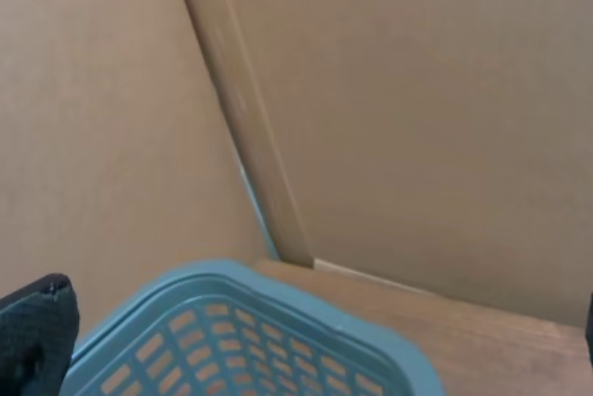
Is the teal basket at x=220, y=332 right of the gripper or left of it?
left
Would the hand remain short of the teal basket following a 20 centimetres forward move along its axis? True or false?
true
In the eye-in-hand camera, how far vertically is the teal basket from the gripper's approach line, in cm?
down by 32.5
